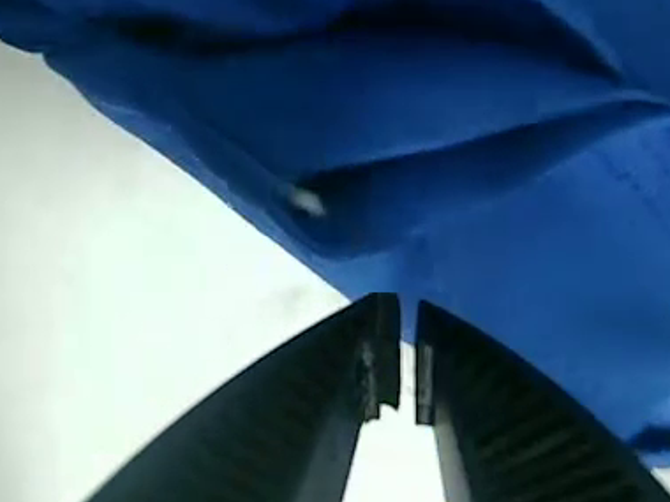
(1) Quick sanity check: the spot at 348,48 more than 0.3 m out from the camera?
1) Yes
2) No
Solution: 2
